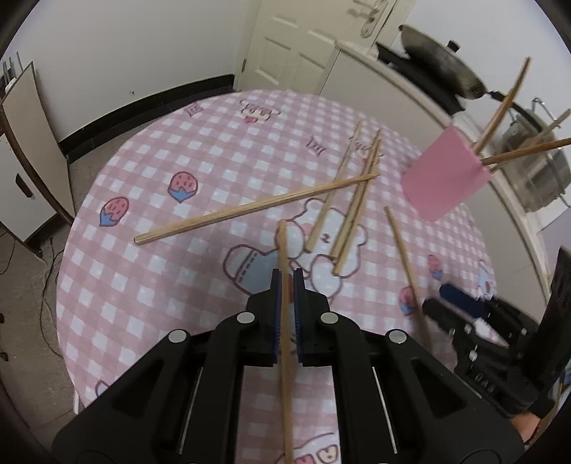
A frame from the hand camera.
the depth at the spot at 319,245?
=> 181mm.
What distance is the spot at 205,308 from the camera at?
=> 132mm.
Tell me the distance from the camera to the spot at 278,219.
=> 183mm.
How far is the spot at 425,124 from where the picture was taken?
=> 393mm.
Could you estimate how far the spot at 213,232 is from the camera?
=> 160mm.
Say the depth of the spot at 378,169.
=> 262mm.
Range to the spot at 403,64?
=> 377mm.
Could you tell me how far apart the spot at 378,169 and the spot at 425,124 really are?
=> 278mm.
